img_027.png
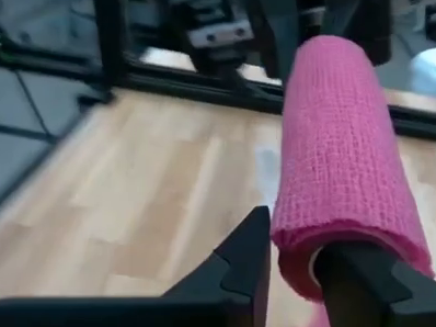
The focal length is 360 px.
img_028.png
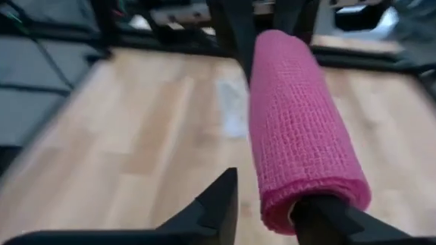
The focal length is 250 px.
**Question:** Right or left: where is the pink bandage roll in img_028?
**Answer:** Right.

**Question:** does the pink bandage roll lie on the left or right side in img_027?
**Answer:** Right.

